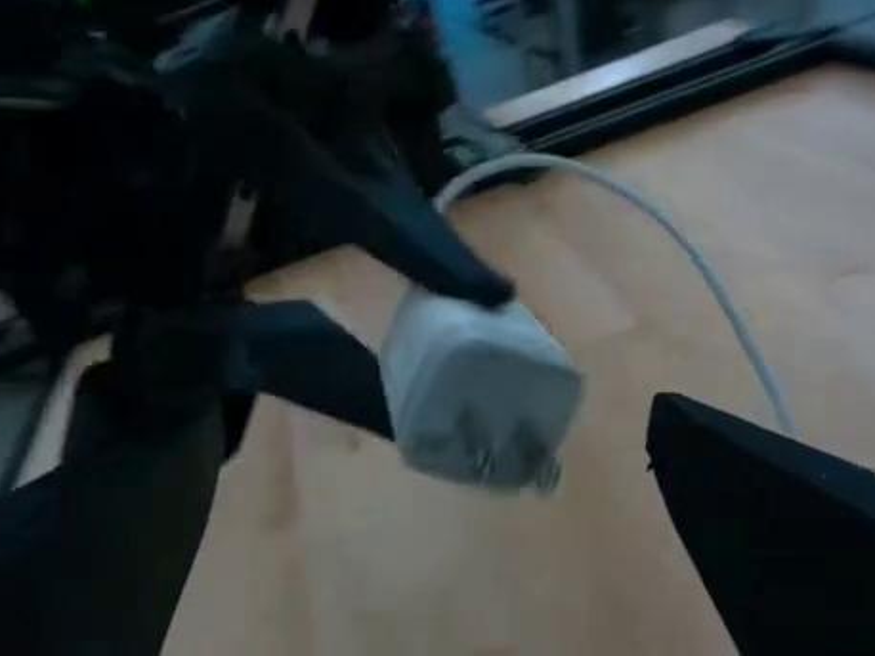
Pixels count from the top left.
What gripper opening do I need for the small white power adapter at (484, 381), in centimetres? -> About 3.7 cm
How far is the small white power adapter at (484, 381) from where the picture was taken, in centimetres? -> About 11.2 cm
